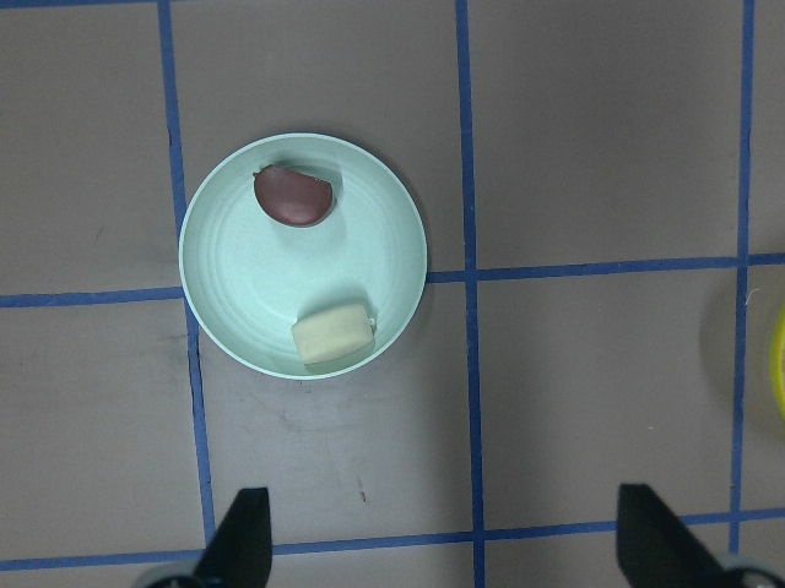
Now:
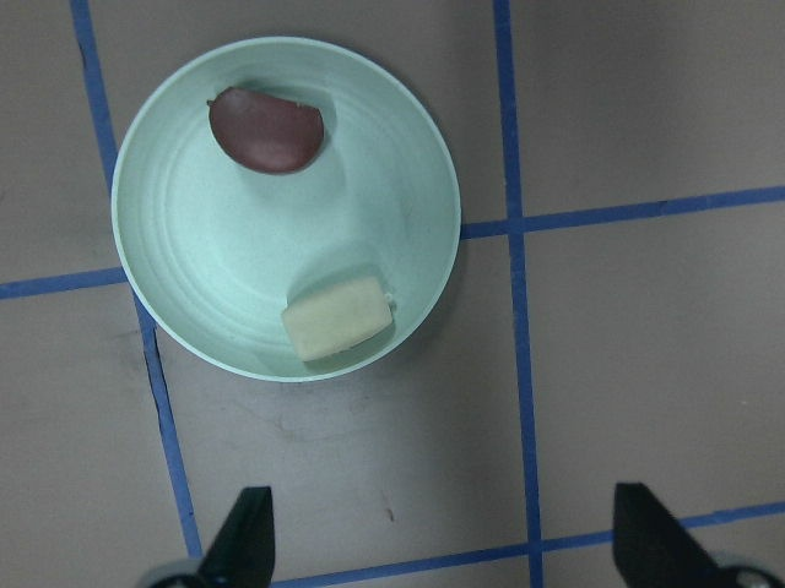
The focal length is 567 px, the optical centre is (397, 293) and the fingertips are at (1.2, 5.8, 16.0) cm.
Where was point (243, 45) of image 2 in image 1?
[281, 138]
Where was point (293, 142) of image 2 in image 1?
[310, 205]
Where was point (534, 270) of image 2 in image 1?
[483, 309]
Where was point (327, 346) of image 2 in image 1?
[322, 352]
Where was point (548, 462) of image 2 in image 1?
[492, 464]
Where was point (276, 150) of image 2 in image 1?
[298, 209]
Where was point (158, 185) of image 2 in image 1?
[213, 229]
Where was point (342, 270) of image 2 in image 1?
[339, 299]
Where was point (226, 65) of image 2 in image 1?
[268, 150]
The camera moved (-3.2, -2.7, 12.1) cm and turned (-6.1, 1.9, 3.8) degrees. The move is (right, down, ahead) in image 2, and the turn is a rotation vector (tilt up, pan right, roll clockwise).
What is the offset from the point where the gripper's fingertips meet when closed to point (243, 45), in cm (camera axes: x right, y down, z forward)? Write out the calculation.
In image 1: (281, 138)
Lens distortion: small
Corrected for the turn = (281, 138) rotated by (6.1, -1.9, -3.8) degrees = (244, 79)
Shift in y = 79 - 45 = 34 px
Pixels from centre = 79 - 293 = -214 px
Depth = (focal length · move down - pixels from centre · move ahead) / shift = (567 · (-2.7) - (-214) · 12.1) / 34 = (-1530.9 - (-2589.4)) / 34 = 1058.5 / 34 = 31.1 cm
Right of the camera = (x - centre x) · depth / focal length = (243 - 397) · 31.1 / 567 = -8.4 cm
Down from the camera = (y - centre y) · depth / focal length = (45 - 293) · 31.1 / 567 = -13.6 cm
From the fingertips = (right, down, depth) - fingertips = (-8.4, -13.6, 31.1) - (1.2, 5.8, 16.0) = (-9.6, -19.4, 15.1) cm
Would closing now pinch that exact spot? no
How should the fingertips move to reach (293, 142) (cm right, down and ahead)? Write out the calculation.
In image 1: (310, 205)
Lens distortion: small, but there's too little parallax to triangulate reliably
Depth by eye ≈ 30.4 cm
Right of the camera = (x - centre x) · depth / focal length = (293 - 397) · 30.4 / 567 = -5.6 cm
Down from the camera = (y - centre y) · depth / focal length = (142 - 293) · 30.4 / 567 = -8.1 cm
From the fingertips = (right, down, depth) - fingertips = (-5.6, -8.1, 30.4) - (1.2, 5.8, 16.0) = (-6.8, -13.9, 14.4) cm
Would closing now pinch that exact spot? no
